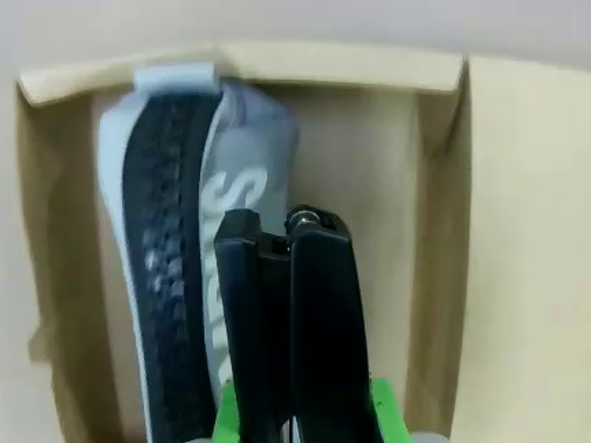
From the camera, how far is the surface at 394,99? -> Approx. 26.3 centimeters.
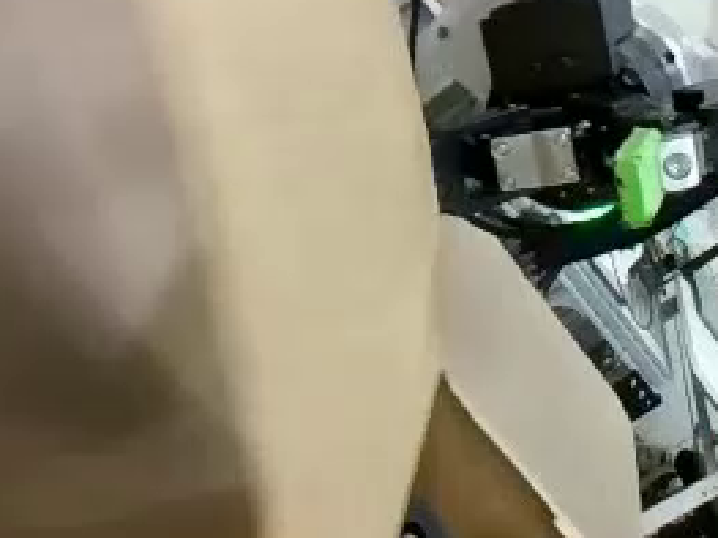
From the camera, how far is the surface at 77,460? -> Approx. 30.8 centimeters.
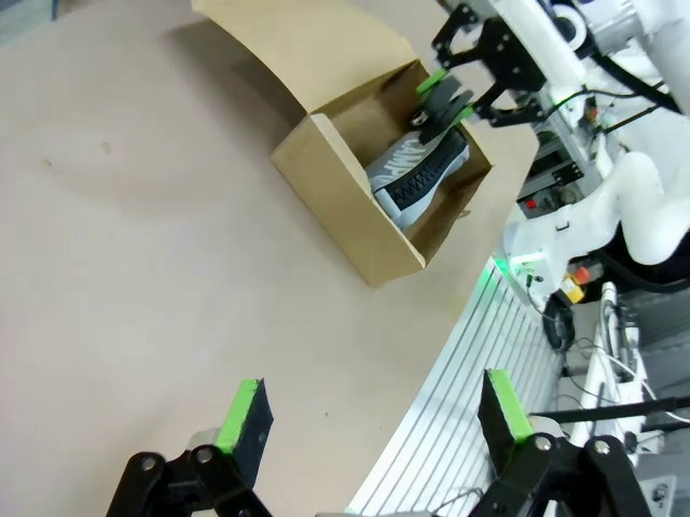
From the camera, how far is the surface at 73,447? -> Approx. 22.9 centimeters.
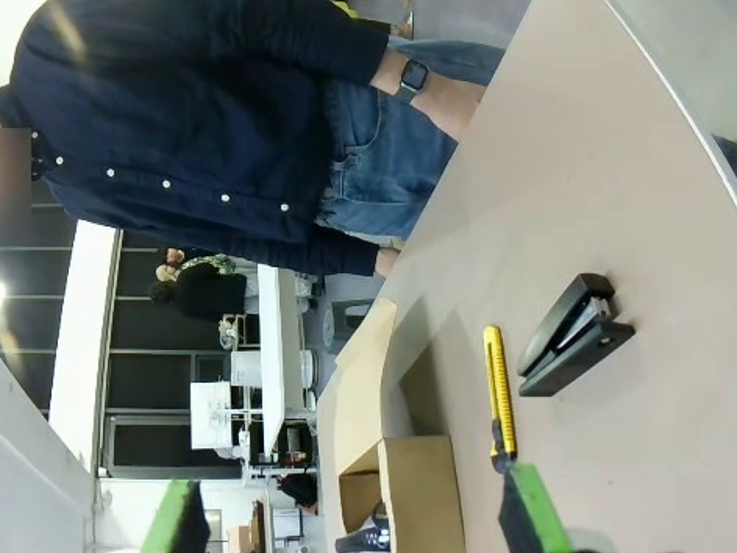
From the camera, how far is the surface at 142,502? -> Approx. 549.1 centimeters.
